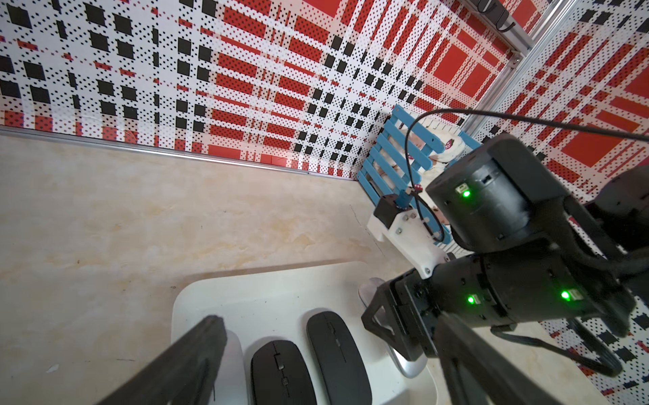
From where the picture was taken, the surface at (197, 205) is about 37.8 centimeters away.
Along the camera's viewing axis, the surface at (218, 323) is 9.3 centimeters out.
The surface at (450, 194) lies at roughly 15.6 centimeters from the camera.
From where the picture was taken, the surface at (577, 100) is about 56.9 centimeters away.
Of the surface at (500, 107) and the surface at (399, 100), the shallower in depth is the surface at (399, 100).
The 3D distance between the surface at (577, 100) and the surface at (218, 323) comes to 87.2 centimeters.
